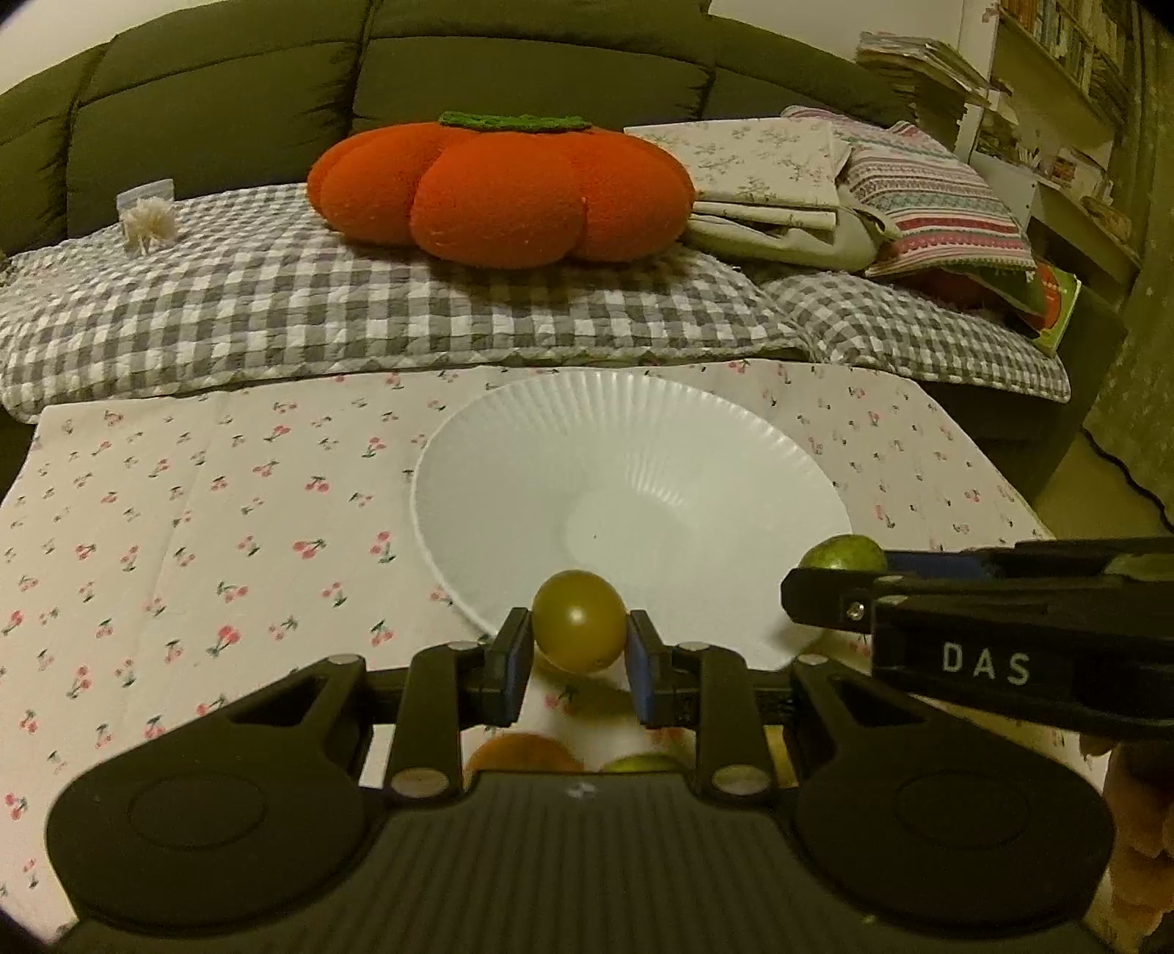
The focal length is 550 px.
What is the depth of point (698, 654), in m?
0.106
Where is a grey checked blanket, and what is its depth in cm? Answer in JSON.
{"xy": [258, 293], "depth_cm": 34.4}
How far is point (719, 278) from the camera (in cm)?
49.1
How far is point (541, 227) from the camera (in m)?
0.361
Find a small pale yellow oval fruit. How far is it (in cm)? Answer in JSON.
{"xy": [580, 617], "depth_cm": 14.3}
